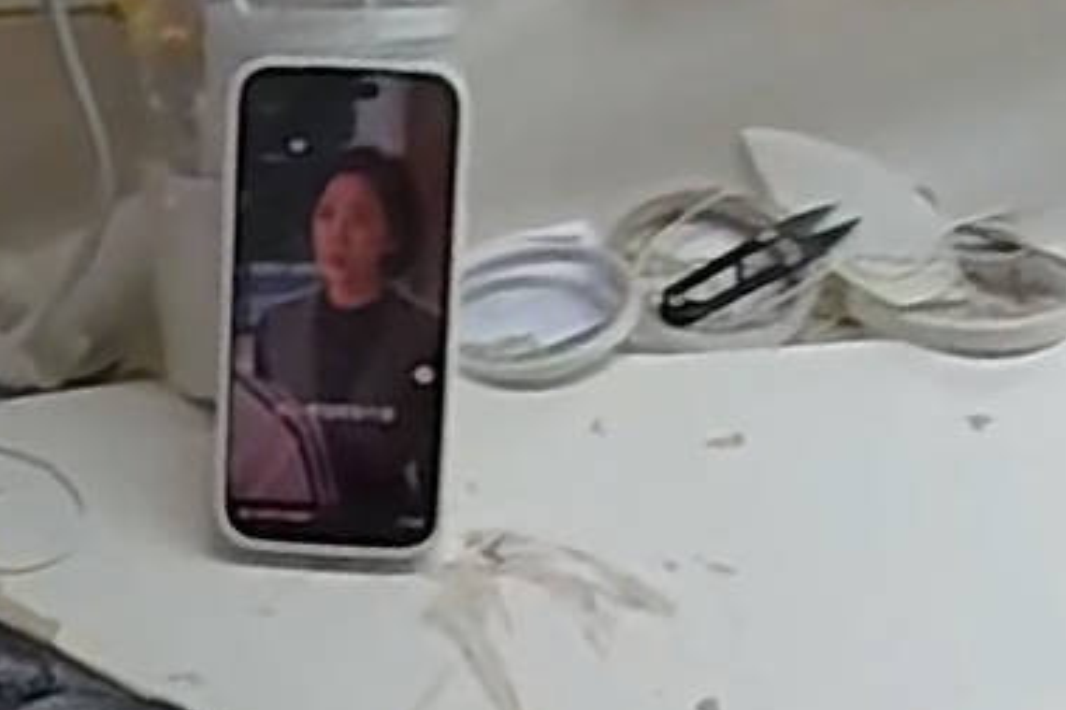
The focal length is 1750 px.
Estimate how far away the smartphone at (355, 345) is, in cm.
59.9
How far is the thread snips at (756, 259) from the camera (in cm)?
71.9
